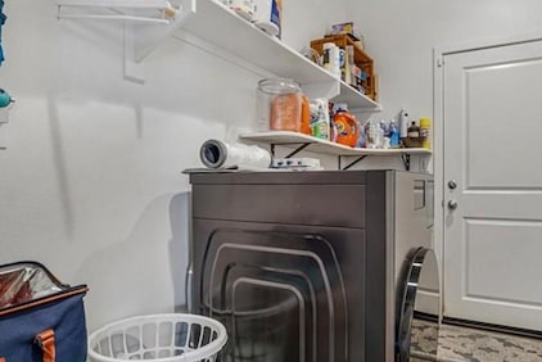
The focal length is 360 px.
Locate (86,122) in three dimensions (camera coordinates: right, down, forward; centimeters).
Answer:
(-55, -17, 118)

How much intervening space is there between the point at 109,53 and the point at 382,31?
2.37 meters

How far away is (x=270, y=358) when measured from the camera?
1.11 meters

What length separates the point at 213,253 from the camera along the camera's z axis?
126 cm

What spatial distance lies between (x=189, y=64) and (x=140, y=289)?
89cm

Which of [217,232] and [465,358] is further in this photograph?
[465,358]

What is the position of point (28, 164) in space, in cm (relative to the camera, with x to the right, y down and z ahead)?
(-64, -4, 104)

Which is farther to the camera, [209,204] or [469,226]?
[469,226]

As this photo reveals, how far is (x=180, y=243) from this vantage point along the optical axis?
4.86 feet

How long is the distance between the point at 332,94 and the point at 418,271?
139 cm

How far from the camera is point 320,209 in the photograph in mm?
1021

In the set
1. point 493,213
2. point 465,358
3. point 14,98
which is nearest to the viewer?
point 14,98

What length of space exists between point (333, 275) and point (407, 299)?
22 cm

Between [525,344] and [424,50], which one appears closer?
[525,344]

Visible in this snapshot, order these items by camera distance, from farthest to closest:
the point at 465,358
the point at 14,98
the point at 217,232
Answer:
the point at 465,358
the point at 217,232
the point at 14,98

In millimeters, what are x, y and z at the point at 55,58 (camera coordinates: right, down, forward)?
(-600, -343, 1113)

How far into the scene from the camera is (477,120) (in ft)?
8.28

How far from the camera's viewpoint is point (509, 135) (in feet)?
7.90

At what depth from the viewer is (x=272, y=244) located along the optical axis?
1.11m

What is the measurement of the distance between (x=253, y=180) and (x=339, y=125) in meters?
1.36

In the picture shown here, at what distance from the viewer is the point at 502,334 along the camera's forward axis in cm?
233

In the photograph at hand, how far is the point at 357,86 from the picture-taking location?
265cm

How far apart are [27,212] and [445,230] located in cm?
254
